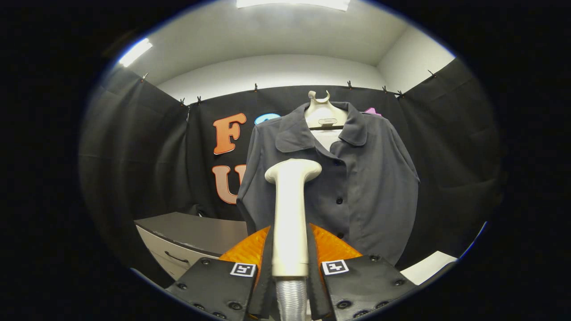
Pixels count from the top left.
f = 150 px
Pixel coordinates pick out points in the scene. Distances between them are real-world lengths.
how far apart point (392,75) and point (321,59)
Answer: 120.5 cm
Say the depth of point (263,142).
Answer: 35.5 cm
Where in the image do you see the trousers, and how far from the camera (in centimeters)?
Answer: I'd need a view that shows the trousers, and this one doesn't.
